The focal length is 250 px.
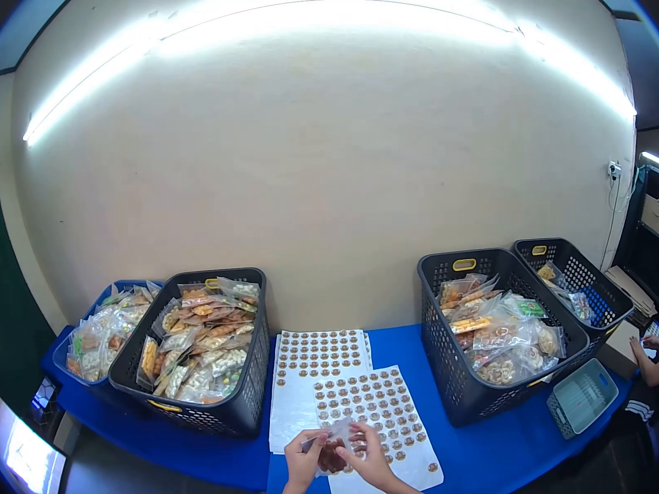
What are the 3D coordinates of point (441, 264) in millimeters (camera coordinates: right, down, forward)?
(412, 63, 862)

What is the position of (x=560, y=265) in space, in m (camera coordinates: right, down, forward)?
(1.136, 0.084, 0.848)

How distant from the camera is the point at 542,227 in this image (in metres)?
0.800

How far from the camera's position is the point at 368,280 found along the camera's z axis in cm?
89.9

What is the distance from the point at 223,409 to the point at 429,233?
0.796 meters

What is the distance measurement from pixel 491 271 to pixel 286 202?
2.730ft

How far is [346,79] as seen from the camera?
61.9 centimetres

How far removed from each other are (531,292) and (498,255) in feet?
0.700

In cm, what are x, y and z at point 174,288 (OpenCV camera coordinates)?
(-59.9, 15.7, 83.6)

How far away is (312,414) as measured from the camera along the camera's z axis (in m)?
0.669

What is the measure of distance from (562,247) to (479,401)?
0.932 meters

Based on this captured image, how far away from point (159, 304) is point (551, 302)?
4.523 ft

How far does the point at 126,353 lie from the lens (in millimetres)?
551

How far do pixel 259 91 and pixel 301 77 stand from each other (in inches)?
5.39

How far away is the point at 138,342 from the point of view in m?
0.614

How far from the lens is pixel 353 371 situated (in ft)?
2.703

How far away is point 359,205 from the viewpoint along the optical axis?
2.576ft

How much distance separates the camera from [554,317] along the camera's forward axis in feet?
1.815
